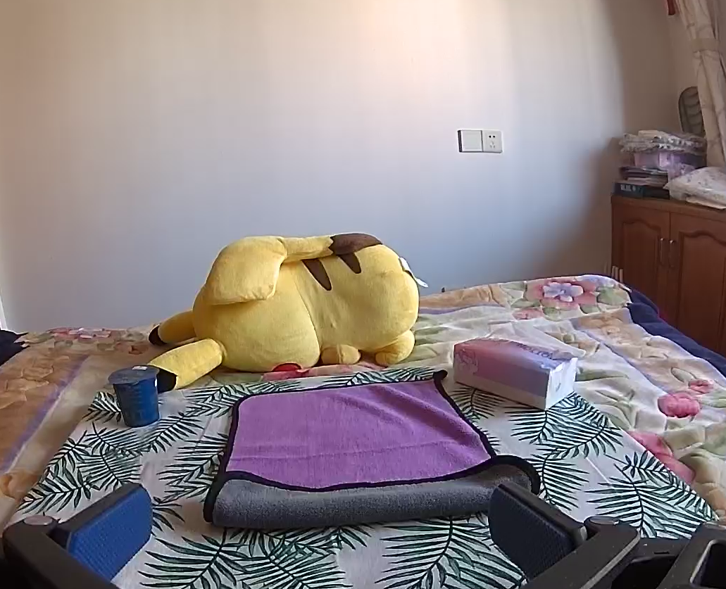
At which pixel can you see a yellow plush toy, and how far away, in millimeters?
(297, 309), 863 millimeters

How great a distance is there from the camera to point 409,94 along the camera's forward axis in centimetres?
183.9

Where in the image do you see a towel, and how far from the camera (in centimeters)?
(354, 435), 58.4 centimeters

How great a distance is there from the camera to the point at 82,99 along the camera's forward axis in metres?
1.667

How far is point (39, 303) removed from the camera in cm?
180.2

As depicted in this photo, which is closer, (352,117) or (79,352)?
(79,352)

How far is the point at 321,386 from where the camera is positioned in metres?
0.736

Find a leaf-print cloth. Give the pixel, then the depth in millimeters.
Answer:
[262,562], 372 millimeters

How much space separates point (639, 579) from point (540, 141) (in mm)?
2065

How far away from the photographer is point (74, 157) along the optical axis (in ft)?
5.606

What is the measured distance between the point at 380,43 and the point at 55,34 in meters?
1.238

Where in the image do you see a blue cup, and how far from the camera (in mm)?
(136, 397), 613 mm

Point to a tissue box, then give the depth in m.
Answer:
[515,368], 0.660 m

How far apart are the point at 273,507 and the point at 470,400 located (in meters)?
0.347

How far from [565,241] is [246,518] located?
190.1 centimetres

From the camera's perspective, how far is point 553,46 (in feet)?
6.081

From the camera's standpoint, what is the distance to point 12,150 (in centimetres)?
165.6

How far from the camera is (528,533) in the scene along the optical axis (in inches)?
4.28

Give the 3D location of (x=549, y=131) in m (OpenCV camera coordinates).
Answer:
(0.738, -0.659, 1.923)

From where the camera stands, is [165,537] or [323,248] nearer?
[165,537]

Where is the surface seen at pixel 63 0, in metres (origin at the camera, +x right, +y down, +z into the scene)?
(-1.117, -1.202, 1.560)

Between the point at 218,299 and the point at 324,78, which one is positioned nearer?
the point at 218,299
